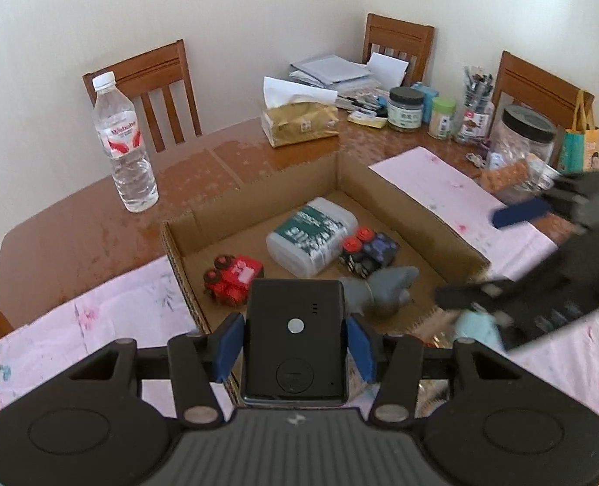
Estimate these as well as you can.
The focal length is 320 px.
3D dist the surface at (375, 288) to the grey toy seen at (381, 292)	0.7 centimetres
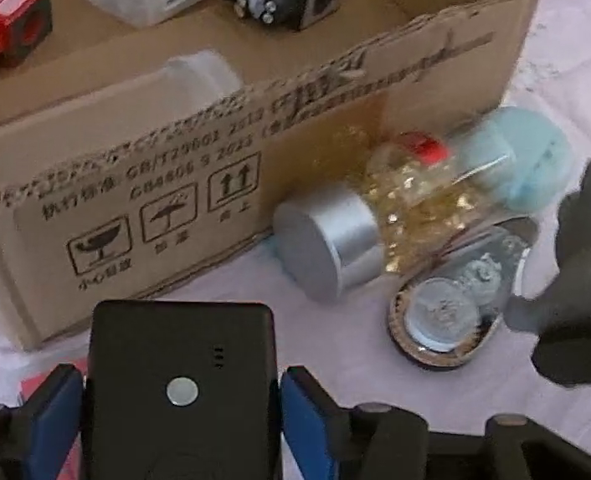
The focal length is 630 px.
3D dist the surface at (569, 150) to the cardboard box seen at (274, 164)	15.7 centimetres
